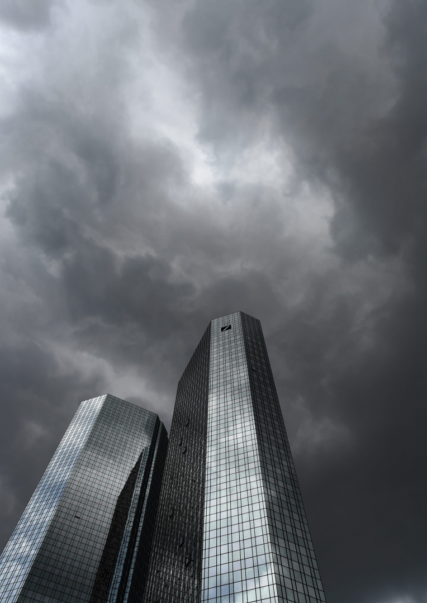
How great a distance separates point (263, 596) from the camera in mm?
68576

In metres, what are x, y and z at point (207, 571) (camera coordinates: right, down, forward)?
(-1.16, 54.22, 78.03)

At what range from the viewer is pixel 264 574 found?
71.6m

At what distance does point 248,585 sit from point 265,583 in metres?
3.46

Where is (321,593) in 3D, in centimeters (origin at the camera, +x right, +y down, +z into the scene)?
(1994, 5493, 7311)

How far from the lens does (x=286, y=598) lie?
68009 millimetres

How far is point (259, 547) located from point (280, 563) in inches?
194

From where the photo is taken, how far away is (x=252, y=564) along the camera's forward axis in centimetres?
7419

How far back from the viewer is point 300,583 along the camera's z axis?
237 ft

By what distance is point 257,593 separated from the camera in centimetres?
6945

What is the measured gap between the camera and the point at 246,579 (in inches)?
2853

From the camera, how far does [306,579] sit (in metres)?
73.5

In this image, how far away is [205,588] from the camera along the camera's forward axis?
75308 mm

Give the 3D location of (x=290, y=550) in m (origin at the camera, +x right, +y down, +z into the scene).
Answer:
(15.12, 49.59, 77.26)
